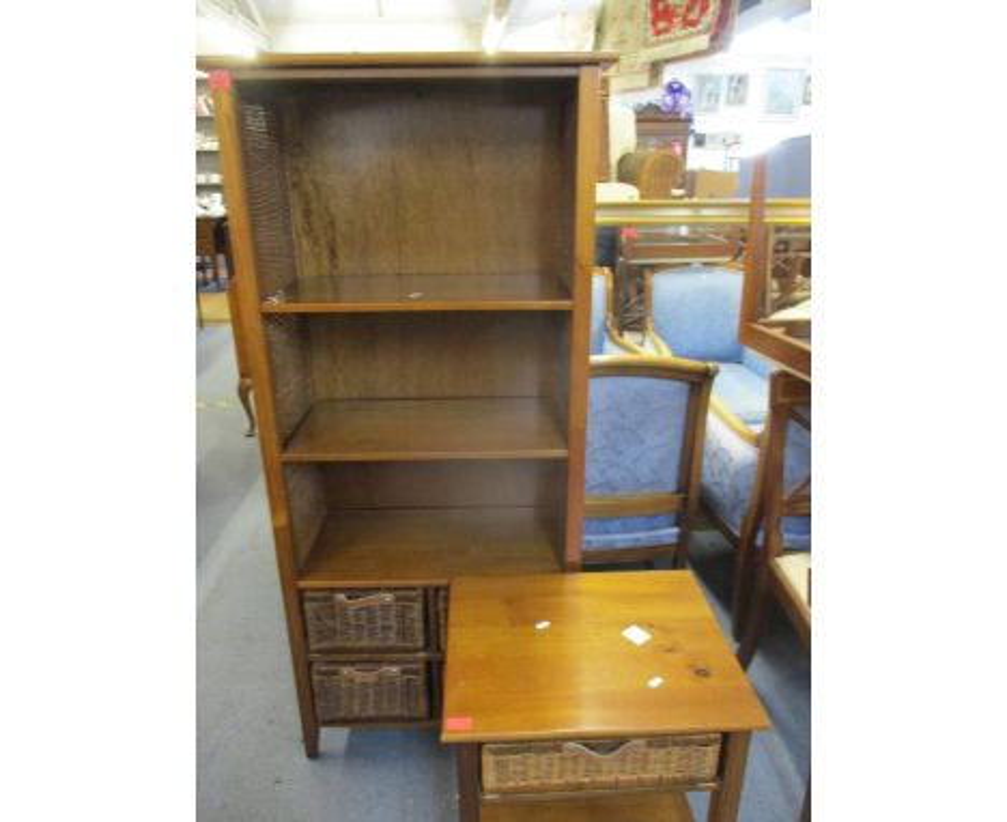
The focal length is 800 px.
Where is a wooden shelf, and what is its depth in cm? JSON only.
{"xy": [420, 293], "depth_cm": 157.5}
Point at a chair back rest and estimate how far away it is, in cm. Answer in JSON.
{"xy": [786, 455], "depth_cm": 200.4}
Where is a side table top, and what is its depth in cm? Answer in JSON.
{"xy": [588, 661], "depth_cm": 144.3}
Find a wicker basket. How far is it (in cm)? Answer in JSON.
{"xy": [599, 764], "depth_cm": 135.6}
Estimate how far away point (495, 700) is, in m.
1.360
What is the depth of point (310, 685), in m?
1.791
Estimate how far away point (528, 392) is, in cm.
186.7
